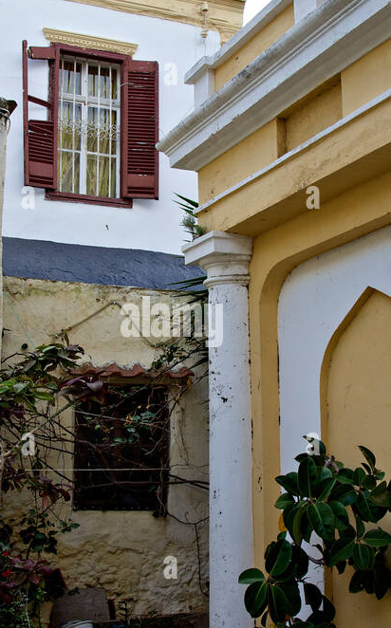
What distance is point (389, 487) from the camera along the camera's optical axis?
3807 mm

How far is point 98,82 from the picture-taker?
980 cm

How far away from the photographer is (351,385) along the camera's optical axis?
4.48 m

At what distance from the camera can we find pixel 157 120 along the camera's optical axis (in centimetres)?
960

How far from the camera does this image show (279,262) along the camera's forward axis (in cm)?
499

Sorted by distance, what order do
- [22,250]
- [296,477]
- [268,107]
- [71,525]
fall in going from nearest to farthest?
[296,477]
[268,107]
[71,525]
[22,250]

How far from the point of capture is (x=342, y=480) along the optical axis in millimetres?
3783

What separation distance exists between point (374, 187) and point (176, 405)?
3.60 meters

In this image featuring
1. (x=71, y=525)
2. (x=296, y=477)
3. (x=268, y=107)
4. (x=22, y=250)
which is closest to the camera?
(x=296, y=477)

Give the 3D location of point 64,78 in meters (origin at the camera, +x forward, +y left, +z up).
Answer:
(9.64, 1.49, 2.65)

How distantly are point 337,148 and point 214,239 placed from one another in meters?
1.26

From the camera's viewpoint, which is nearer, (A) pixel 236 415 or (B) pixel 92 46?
(A) pixel 236 415

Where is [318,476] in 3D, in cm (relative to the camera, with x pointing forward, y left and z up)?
(383, -56, -75)

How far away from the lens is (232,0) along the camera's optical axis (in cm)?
1051

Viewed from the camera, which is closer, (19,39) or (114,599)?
(114,599)

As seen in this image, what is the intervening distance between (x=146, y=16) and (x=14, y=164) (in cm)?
252

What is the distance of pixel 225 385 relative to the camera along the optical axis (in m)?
5.10

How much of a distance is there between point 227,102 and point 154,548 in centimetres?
389

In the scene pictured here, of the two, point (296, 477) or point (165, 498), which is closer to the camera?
point (296, 477)

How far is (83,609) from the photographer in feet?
21.6

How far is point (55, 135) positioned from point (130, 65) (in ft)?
4.21

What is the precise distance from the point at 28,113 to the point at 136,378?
3.63 metres

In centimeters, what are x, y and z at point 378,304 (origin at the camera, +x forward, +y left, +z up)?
(434, -93, 5)
